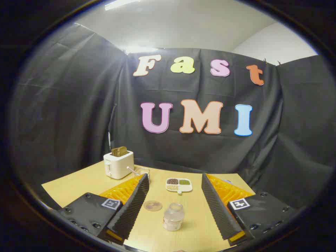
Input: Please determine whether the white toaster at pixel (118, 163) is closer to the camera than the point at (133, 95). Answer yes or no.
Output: yes
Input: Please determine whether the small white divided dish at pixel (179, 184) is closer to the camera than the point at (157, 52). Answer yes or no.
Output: yes
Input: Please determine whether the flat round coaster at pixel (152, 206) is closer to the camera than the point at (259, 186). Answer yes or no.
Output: yes
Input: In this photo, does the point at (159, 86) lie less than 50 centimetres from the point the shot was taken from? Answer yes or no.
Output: no
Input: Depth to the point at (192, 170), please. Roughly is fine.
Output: 36 inches
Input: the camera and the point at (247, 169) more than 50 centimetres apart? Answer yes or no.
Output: yes
